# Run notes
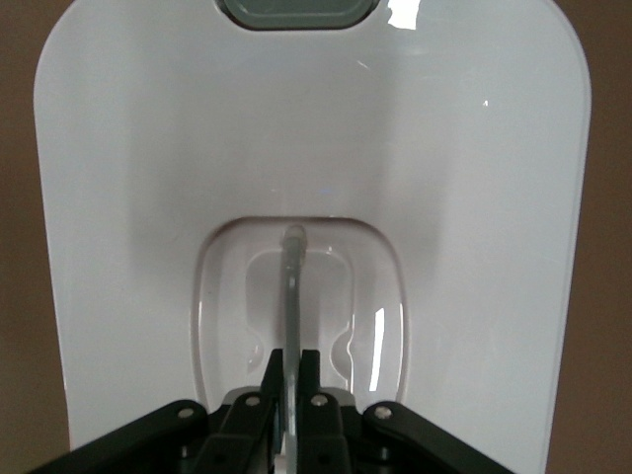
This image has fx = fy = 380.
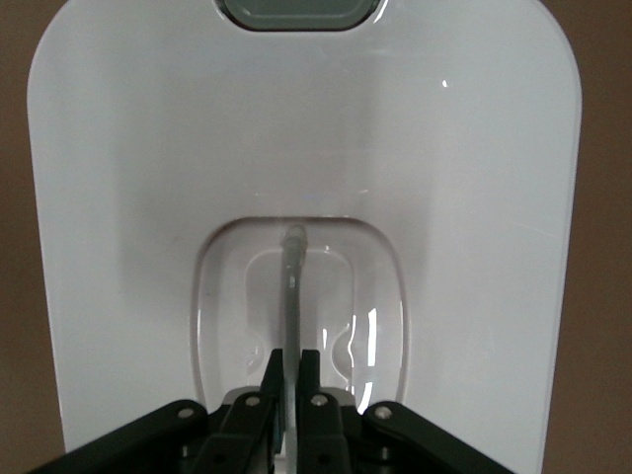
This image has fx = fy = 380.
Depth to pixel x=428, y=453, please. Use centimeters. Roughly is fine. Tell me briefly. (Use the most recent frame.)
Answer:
Roughly 9 cm.
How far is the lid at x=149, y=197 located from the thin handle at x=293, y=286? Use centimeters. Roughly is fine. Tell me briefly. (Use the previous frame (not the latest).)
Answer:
Close to 7 cm.
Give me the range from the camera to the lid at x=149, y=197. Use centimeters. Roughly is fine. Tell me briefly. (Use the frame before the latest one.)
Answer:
17 cm or so.
